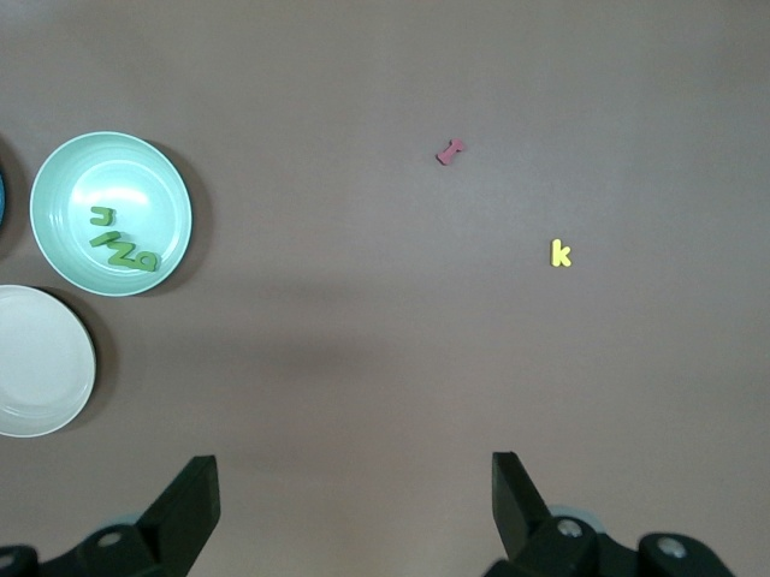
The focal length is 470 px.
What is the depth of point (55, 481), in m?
0.635
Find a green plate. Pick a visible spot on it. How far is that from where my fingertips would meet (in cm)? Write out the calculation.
Where the fingertips would meet: at (356, 459), depth: about 16.4 cm
Green plate: at (113, 171), depth: about 57.5 cm
Forward = object depth - fingertip depth = 57.5 - 16.4 = 41.1 cm
Right of the fingertips: about -33.0 cm
Down from the fingertips: about -20.8 cm
Distance = sqrt(forward^2 + right^2 + down^2) = sqrt(41.1^2 + (-33.0)^2 + (-20.8)^2) = 56.7 cm
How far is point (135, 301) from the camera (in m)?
0.601
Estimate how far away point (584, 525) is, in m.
0.103
